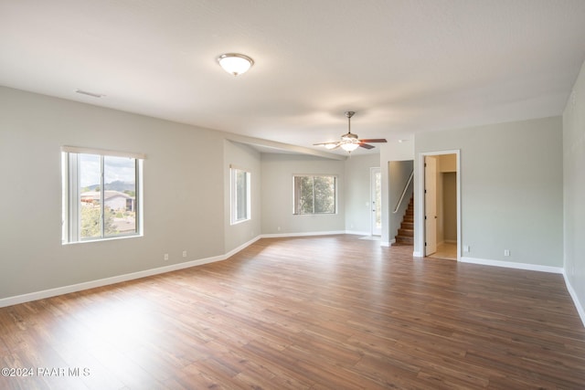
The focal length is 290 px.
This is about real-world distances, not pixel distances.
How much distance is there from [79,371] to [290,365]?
1.71 metres

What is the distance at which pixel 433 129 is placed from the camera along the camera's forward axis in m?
6.22

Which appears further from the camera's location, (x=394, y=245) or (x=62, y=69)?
(x=394, y=245)

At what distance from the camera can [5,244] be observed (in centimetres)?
380

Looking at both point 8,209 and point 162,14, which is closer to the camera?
point 162,14

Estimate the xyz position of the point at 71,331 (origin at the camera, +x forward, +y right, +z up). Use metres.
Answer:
(3.09, -2.32, -1.43)

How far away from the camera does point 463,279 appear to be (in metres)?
4.87

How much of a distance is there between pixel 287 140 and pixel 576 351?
247 inches

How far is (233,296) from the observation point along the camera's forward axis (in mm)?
4148

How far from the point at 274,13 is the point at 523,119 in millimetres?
5415

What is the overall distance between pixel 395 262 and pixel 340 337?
3.63 meters

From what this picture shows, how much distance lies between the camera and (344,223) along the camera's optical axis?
35.0 ft

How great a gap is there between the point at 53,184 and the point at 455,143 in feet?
23.4

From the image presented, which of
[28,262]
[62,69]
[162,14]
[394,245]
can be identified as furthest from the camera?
[394,245]

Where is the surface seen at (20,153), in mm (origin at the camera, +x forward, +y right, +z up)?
(3922, -3618, 547)

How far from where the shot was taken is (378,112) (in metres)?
4.95

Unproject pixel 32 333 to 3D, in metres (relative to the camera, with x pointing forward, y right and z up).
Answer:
(3.03, -2.67, -1.43)

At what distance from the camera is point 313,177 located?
1025 centimetres

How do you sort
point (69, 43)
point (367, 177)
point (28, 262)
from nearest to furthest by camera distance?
point (69, 43) → point (28, 262) → point (367, 177)

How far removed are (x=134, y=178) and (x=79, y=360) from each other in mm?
3285

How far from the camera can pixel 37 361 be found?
2545 mm

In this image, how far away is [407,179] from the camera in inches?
379

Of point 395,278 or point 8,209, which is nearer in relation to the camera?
point 8,209
